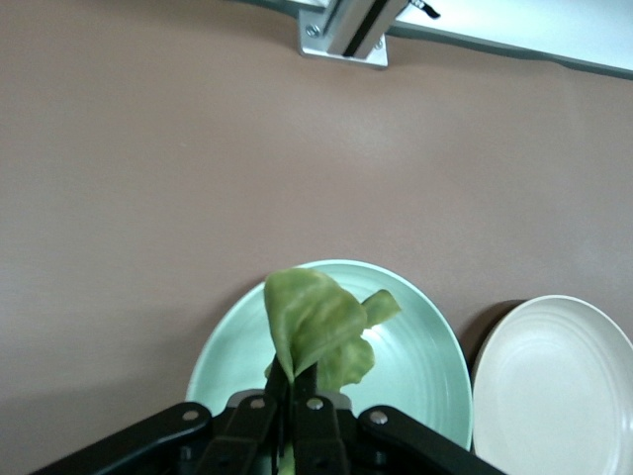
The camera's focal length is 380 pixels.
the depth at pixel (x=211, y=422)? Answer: 11.5 cm.
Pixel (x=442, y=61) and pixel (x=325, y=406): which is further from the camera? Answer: Pixel (x=442, y=61).
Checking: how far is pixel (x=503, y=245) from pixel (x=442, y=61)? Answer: 18.4 cm.
